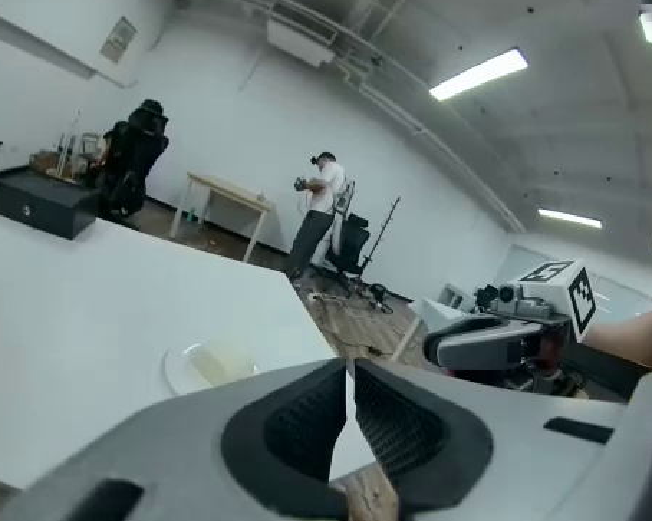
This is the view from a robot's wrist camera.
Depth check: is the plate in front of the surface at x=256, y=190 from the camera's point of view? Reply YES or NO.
YES
